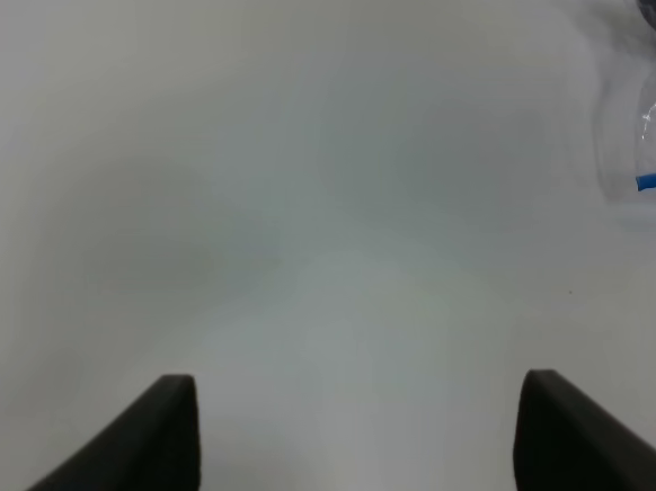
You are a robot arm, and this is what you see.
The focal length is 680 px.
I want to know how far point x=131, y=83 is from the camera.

about 49.8 cm

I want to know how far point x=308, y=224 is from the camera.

about 42.5 cm

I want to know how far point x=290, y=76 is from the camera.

about 50.8 cm

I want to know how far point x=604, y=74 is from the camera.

about 51.5 cm

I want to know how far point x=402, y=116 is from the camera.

about 48.5 cm

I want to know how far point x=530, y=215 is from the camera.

about 43.3 cm

